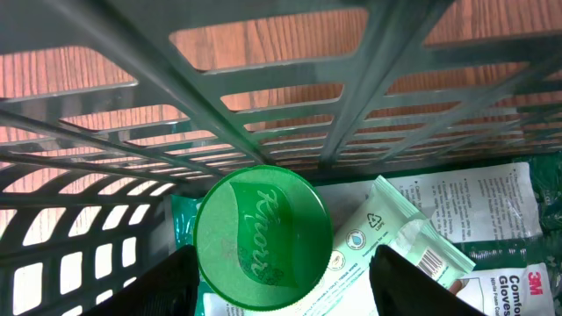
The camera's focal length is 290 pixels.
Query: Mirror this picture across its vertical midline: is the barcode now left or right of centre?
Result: left
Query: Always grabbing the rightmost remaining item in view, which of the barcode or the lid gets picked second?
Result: the lid
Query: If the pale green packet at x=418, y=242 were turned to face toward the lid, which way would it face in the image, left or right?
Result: left
